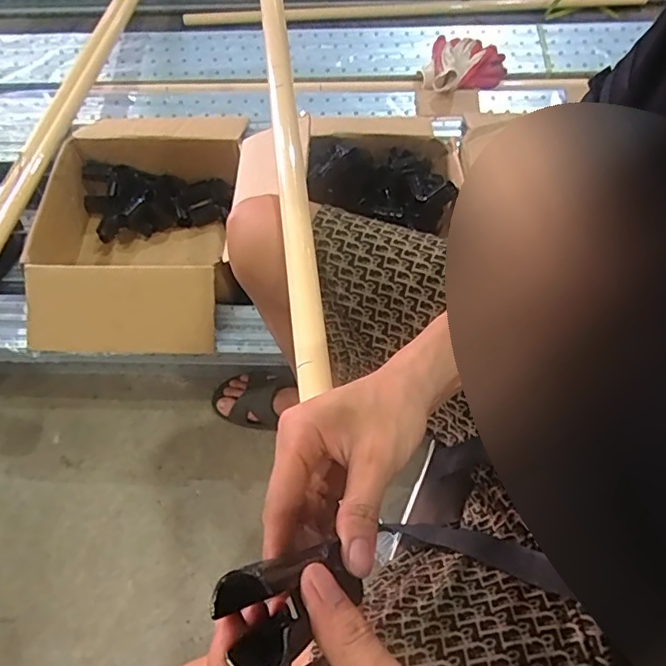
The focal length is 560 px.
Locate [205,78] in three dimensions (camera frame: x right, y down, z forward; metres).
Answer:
(-0.289, -0.574, 1.257)

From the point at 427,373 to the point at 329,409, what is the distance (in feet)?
0.233

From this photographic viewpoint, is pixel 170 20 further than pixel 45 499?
Yes

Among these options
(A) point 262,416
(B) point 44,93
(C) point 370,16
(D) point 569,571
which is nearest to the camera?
(D) point 569,571

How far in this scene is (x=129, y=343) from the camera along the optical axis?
87.7 centimetres

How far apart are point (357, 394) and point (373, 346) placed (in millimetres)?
204

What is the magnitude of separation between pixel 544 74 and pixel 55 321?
1.120 metres

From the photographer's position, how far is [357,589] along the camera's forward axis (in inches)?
10.74

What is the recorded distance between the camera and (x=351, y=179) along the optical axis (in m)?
0.989

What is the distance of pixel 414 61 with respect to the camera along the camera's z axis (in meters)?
1.261

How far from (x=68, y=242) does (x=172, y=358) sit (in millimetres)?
328

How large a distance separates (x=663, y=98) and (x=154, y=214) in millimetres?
874

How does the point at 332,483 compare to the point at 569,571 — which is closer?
the point at 332,483

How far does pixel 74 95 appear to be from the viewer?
1.127 metres

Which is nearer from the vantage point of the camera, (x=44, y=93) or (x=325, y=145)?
(x=325, y=145)

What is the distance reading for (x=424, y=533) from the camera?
486 mm

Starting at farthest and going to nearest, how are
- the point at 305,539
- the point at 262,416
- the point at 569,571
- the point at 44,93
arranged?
1. the point at 44,93
2. the point at 262,416
3. the point at 569,571
4. the point at 305,539

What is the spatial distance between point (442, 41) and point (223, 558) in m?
1.176

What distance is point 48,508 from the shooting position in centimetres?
91.6

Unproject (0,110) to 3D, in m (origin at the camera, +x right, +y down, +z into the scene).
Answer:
(-0.704, -0.470, 1.178)

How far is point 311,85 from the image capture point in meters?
1.228

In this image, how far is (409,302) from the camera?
0.506 meters

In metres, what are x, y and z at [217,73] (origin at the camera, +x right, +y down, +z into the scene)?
(-0.261, -0.584, 1.256)
